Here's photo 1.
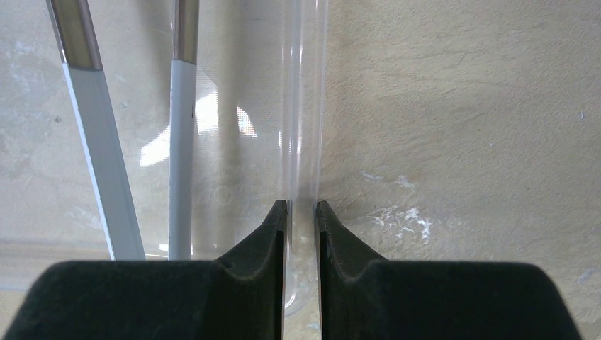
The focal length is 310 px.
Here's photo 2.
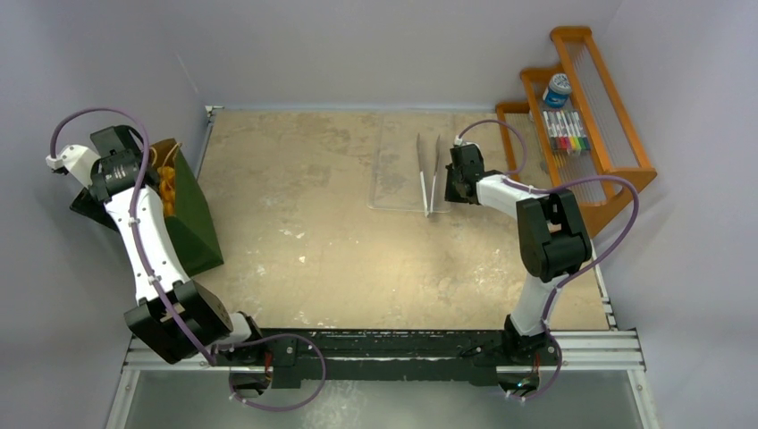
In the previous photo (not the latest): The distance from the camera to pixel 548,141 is 14.2 centimeters.
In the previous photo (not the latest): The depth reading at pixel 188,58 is 13.9 centimeters.
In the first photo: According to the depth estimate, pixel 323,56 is 14.1 centimeters from the camera.
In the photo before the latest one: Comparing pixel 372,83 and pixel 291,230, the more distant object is pixel 291,230.
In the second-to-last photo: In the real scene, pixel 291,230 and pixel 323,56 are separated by 8.9 centimeters, point to point.
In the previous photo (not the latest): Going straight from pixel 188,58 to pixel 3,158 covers 12.5 centimeters.
